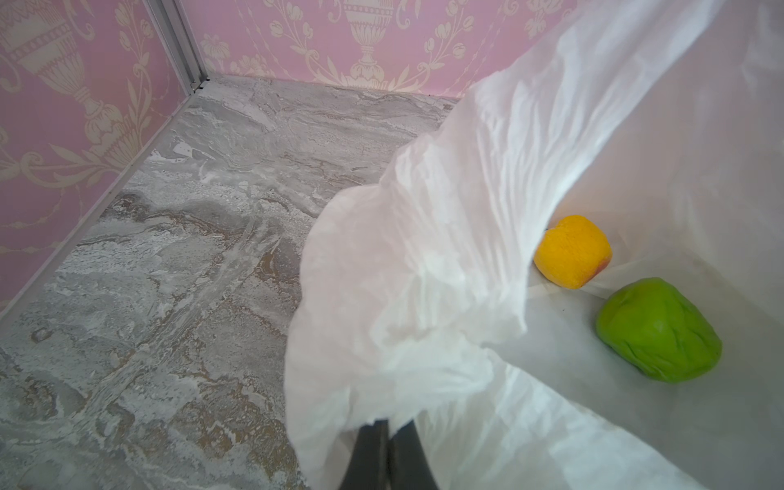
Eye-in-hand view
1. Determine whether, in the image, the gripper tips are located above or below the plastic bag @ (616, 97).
below
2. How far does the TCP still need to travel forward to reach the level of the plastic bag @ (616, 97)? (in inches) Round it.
1 inch
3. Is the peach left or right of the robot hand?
right
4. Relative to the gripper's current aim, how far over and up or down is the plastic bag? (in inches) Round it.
right 3 inches, up 3 inches
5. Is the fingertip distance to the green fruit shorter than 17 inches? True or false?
true
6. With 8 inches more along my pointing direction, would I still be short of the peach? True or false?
false
